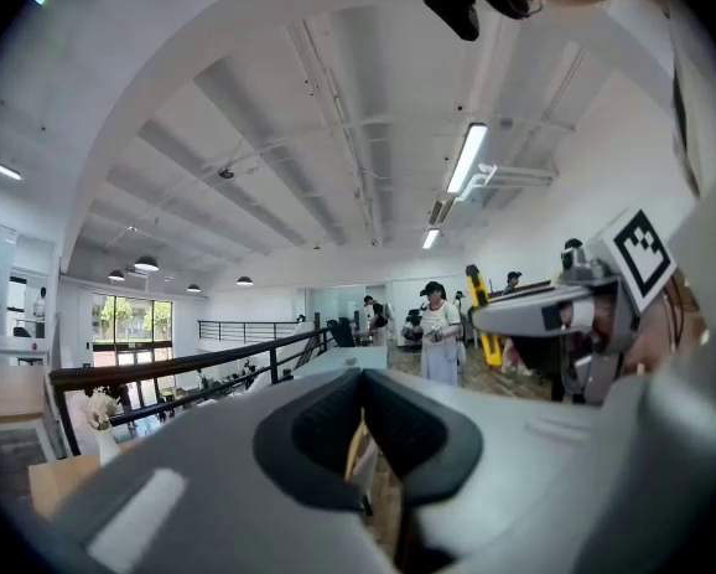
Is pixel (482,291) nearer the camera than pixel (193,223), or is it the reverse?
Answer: pixel (482,291)
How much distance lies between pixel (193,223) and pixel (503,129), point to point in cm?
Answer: Estimated: 626cm.
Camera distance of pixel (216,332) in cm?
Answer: About 595cm.
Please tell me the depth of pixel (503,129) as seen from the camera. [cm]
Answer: Pixel (503,129) sits about 156cm away.
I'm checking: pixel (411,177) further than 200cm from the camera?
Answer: yes
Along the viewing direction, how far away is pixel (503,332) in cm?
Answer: Depth: 14cm.
